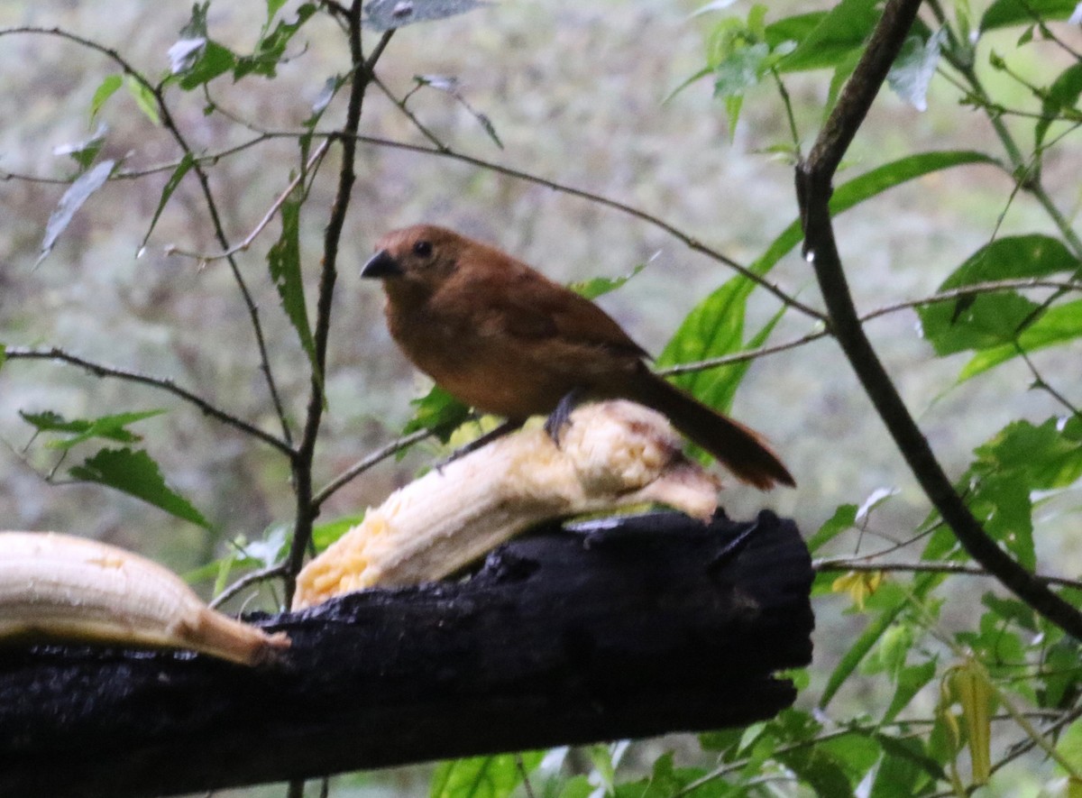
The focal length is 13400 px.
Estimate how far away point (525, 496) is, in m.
4.396
